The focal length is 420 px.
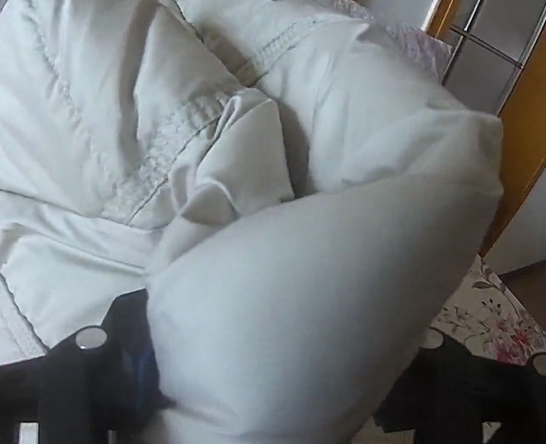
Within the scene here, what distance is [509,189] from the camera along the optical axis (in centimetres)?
154.0

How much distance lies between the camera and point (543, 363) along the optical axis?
0.07 m

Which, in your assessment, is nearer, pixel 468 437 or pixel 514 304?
pixel 468 437

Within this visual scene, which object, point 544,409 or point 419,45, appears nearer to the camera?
point 544,409

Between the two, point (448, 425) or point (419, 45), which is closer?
point (448, 425)

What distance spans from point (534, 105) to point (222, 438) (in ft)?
5.85

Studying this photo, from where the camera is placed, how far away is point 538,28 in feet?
4.32

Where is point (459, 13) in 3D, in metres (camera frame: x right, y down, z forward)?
(0.624, -0.661, 1.135)

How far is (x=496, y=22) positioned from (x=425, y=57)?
2.870ft

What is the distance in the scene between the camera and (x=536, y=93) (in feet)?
4.53

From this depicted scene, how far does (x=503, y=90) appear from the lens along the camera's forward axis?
4.885 ft

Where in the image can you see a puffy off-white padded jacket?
(129, 122)

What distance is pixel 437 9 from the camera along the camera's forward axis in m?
0.73

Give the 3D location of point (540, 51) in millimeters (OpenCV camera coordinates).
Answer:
(1112, -651, 1335)

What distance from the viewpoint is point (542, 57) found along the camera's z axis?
1.33 metres

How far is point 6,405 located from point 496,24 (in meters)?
1.63

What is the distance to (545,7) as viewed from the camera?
1.26 m
